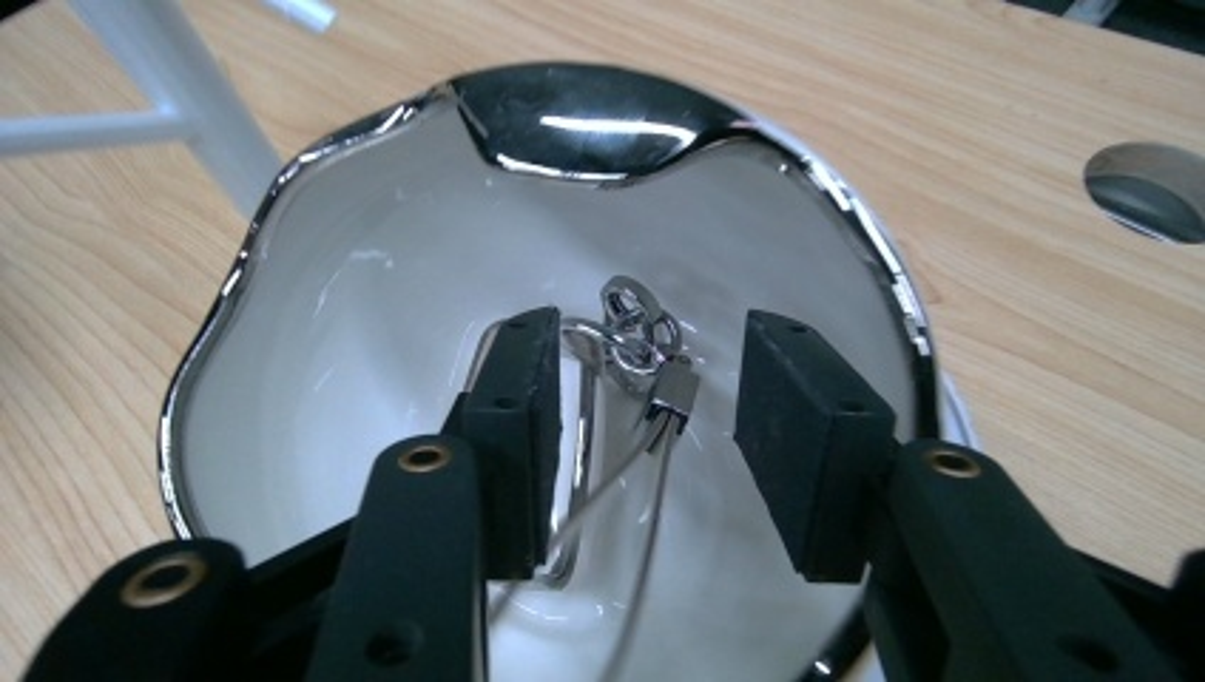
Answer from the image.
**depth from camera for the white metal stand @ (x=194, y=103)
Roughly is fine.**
157mm

